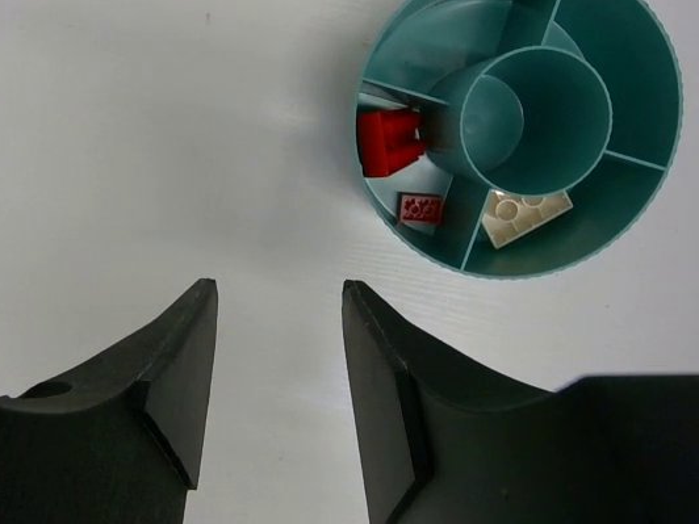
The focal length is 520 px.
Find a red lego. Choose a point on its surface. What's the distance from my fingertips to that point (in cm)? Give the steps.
Where the fingertips would meet: at (278, 290), depth: about 14.9 cm
Red lego: at (390, 146), depth: about 25.8 cm
Ahead = object depth - fingertip depth = 25.8 - 14.9 = 10.9 cm
Right of the fingertips: about 5.4 cm
Down from the fingertips: about -5.6 cm
Total distance = sqrt(ahead^2 + right^2 + down^2) = sqrt(10.9^2 + 5.4^2 + (-5.6)^2) = 13.4 cm
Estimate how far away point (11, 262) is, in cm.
36.3
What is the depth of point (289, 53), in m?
0.326
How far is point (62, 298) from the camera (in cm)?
36.5
